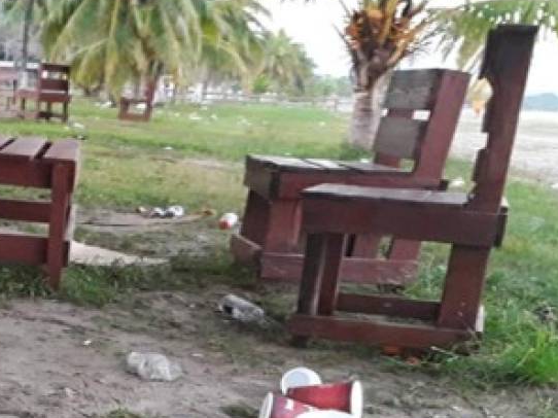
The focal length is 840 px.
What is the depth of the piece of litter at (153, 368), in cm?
319.3
